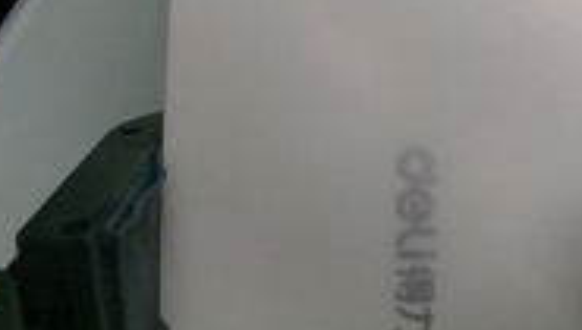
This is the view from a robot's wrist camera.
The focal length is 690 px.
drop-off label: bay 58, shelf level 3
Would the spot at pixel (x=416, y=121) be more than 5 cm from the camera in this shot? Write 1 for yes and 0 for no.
1

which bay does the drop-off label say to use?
the label says to use bay 58.

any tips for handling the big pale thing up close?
grip it gently by its sides

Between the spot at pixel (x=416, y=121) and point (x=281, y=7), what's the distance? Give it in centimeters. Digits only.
2.2

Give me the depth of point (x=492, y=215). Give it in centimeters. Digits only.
8.3

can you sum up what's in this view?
a large, plain whitish surface fills most of the view, with blurry grey printing running down it. a dark green jaw with a bluish pad sits at the lower left, in front of a pale background. the picture is dim and soft.

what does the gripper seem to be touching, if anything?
a white item with grey deli lettering

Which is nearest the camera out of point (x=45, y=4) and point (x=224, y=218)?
point (x=224, y=218)

